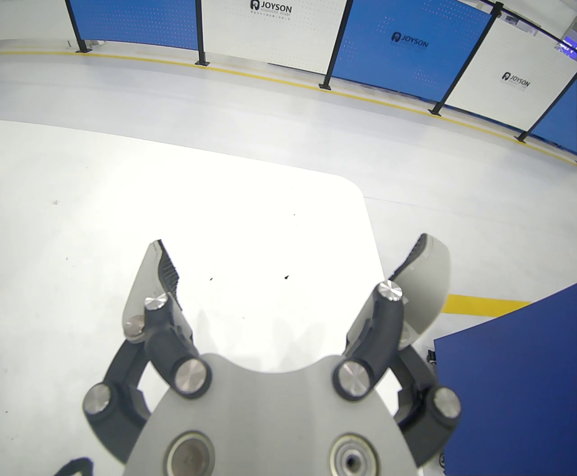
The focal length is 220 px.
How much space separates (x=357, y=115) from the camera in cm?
209.1

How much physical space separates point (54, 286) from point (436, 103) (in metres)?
3.529

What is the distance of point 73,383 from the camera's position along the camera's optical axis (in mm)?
173

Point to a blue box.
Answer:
(510, 397)

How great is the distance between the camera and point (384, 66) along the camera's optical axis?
220.7cm

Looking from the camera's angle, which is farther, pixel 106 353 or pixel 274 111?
pixel 274 111

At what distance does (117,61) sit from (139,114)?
4.021 ft

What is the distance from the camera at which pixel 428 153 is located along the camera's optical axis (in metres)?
1.904

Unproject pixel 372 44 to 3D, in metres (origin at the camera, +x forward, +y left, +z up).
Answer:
(2.060, -0.904, 1.881)

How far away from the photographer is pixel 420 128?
220.5 cm

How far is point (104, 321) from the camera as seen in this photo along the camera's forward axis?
0.689 feet

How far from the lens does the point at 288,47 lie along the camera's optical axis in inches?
84.06

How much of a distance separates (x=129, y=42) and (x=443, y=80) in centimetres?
345.1

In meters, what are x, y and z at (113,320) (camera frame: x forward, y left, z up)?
(0.213, 0.175, -0.093)

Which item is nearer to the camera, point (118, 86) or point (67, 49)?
point (118, 86)

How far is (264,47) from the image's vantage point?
2144 millimetres

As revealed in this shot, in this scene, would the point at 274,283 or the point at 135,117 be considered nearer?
the point at 274,283

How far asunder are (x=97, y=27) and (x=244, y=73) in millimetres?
1583
